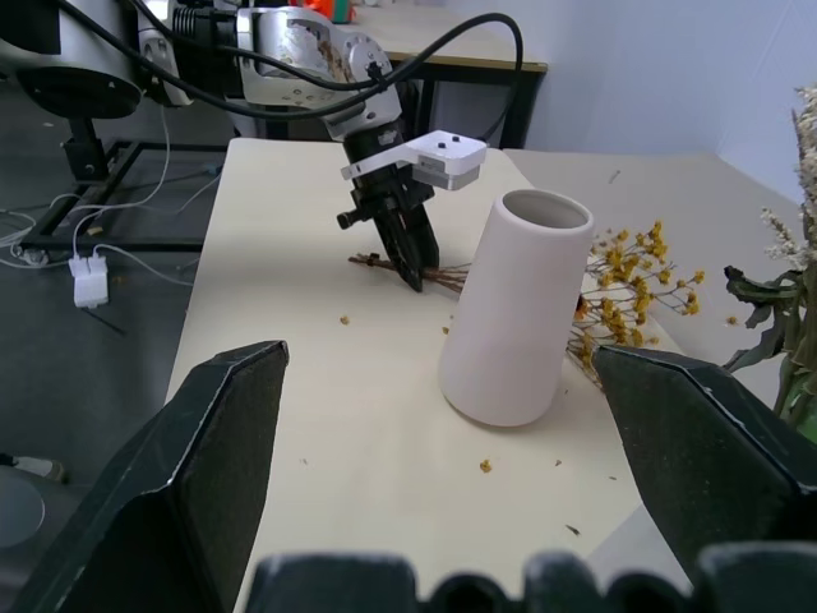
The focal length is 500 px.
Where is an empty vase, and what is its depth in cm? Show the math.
Location: (517, 313)
Endpoints: (484, 422), (550, 192)
Size in the image = sqrt((550 - 484)**2 + (422 - 192)**2) = 239 px
Physical size ~ 14.8 cm
Distance from the camera = focal length * physical size / size in the image = 500 * 14.8 / 239 = 31.0 cm
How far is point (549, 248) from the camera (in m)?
0.266
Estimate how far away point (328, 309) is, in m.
0.419
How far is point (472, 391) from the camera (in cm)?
31.5
